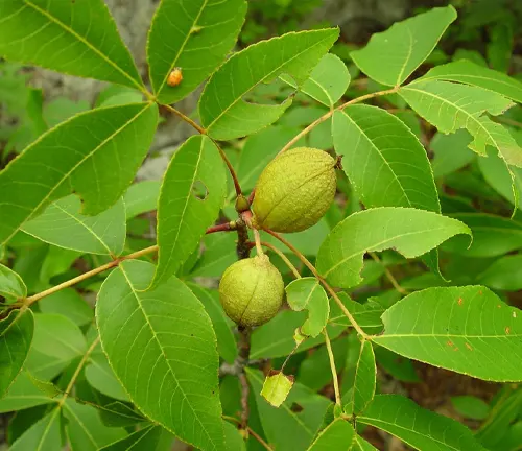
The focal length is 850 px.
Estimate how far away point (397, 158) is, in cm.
33.5
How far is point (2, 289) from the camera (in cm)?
30.7
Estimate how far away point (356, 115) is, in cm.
34.3
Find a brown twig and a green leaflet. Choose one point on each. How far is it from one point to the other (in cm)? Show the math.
Brown twig: pixel (243, 375), depth ~ 41.5 cm
Green leaflet: pixel (381, 238), depth ~ 31.3 cm
Difference across the image ~ 8.6 cm
Depth difference = 41.5 - 31.3 = 10.2 cm
Distance = sqrt(difference across the image**2 + depth difference**2) = sqrt(8.6**2 + 10.2**2) = 13.3 cm
